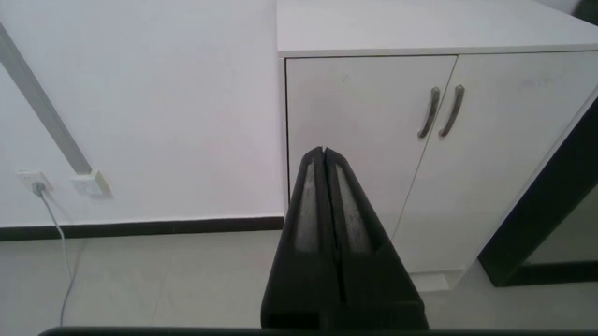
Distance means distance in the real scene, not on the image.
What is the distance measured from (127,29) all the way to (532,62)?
0.732 meters

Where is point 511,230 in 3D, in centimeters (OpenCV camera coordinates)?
(59.6, 17.6, 86.1)

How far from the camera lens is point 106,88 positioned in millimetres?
722

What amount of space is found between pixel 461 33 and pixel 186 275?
97.5 centimetres

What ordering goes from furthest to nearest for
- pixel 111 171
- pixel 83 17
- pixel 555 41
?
1. pixel 111 171
2. pixel 83 17
3. pixel 555 41

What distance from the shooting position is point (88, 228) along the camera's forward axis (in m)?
1.047

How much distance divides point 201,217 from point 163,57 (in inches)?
21.84

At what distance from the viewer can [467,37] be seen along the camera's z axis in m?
0.446

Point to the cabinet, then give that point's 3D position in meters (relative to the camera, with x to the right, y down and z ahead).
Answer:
(411, 111), at (0.178, -0.089, 0.490)

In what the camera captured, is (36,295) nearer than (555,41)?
No

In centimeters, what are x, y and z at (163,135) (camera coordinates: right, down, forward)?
(-36.2, -8.7, 81.9)

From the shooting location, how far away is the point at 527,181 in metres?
0.622

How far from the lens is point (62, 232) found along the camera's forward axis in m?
1.050

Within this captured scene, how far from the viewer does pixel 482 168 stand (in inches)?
23.32

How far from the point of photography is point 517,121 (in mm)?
519

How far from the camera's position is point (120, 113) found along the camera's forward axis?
768mm

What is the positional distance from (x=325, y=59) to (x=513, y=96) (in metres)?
0.312

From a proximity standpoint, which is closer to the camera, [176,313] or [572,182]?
[572,182]
